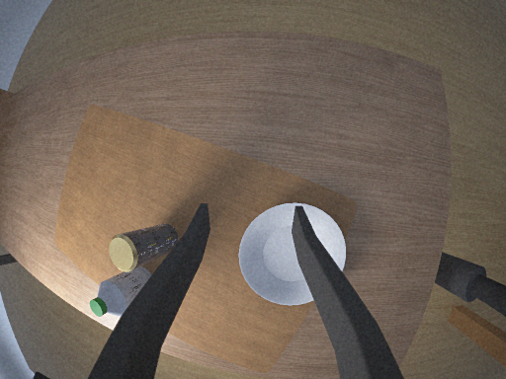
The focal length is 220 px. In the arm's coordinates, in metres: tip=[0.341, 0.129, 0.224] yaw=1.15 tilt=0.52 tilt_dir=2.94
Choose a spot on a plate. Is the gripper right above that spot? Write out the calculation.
Plate: pixel (278, 254)
Where the gripper would land: (269, 203)
Error right in the picture ≈ 0.017 m
Error up in the picture ≈ -0.084 m
Picture right, in the arm's axes = (cos(yaw), sin(yaw)) = (cos(1.15), sin(1.15)) = (0.408, 0.913)
Picture up, in the arm's axes = (-sin(yaw), cos(yaw)) = (-0.913, 0.408)
Move = error right · picture right + error up · picture up = 0.017 · (0.408, 0.913) + (-0.084) · (-0.913, 0.408) = (0.084, -0.019) m
Target = tip + move = (0.341, 0.129) + (0.084, -0.019) = (0.425, 0.110) m
Distance to move = √(0.084² + (-0.019)²) = 0.086 m
Lined up (within 0.02 m)? 0.086 ≥ 0.02, so no
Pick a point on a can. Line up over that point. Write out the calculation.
Can: pixel (141, 246)
Where the gripper would land: (269, 203)
Error right in the picture ≈ -0.163 m
Error up in the picture ≈ -0.060 m
Picture right, in the arm's axes = (cos(yaw), sin(yaw)) = (cos(1.15), sin(1.15)) = (0.408, 0.913)
Picture up, in the arm's axes = (-sin(yaw), cos(yaw)) = (-0.913, 0.408)
Move = error right · picture right + error up · picture up = -0.163 · (0.408, 0.913) + (-0.060) · (-0.913, 0.408) = (-0.012, -0.173) m
Target = tip + move = (0.341, 0.129) + (-0.012, -0.173) = (0.329, -0.044) m
Distance to move = √((-0.012)² + (-0.173)²) = 0.173 m
Lined up to begin with (within 0.02 m)? 0.173 ≥ 0.02, so no
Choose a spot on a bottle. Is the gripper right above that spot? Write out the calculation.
Bottle: pixel (119, 292)
Where the gripper would land: (269, 203)
Error right in the picture ≈ -0.232 m
Error up in the picture ≈ -0.152 m
Picture right, in the arm's axes = (cos(yaw), sin(yaw)) = (cos(1.15), sin(1.15)) = (0.408, 0.913)
Picture up, in the arm's axes = (-sin(yaw), cos(yaw)) = (-0.913, 0.408)
Move = error right · picture right + error up · picture up = -0.232 · (0.408, 0.913) + (-0.152) · (-0.913, 0.408) = (0.044, -0.274) m
Target = tip + move = (0.341, 0.129) + (0.044, -0.274) = (0.385, -0.145) m
Distance to move = √(0.044² + (-0.274)²) = 0.278 m
Lined up (within 0.02 m)? 0.278 ≥ 0.02, so no
